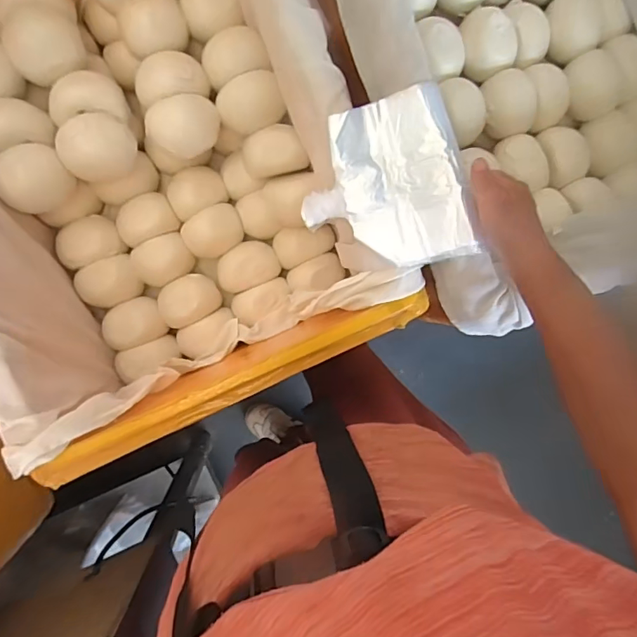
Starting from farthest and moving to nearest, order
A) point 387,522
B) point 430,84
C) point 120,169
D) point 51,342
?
1. point 120,169
2. point 51,342
3. point 430,84
4. point 387,522

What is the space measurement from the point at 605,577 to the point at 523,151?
564 millimetres

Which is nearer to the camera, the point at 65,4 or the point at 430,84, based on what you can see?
the point at 430,84

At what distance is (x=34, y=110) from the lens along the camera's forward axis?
0.591 m

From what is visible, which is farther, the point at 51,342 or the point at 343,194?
the point at 51,342

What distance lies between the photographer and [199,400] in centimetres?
50.5

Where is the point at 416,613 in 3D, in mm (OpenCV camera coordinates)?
(44, 131, 218)

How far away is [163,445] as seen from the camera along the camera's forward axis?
110.3 centimetres

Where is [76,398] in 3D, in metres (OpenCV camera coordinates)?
(-0.266, 0.088, 0.556)

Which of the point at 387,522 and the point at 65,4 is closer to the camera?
the point at 387,522

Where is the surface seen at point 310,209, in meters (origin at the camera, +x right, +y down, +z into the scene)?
(-0.007, -0.116, 0.514)

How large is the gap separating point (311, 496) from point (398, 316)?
240 millimetres

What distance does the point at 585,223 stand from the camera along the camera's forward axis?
1.907 feet

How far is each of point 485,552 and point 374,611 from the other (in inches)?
2.42

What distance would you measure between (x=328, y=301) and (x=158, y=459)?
0.740m

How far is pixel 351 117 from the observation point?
48.9 cm

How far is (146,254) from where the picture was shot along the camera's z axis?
68.0cm

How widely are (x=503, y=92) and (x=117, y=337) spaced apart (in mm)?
612

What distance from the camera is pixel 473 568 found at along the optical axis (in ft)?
0.766

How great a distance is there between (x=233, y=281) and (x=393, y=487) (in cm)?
41.3

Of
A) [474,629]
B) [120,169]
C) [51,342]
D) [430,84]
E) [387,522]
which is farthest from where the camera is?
[120,169]

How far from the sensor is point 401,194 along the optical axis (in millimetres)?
495

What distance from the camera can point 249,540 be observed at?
0.334 m
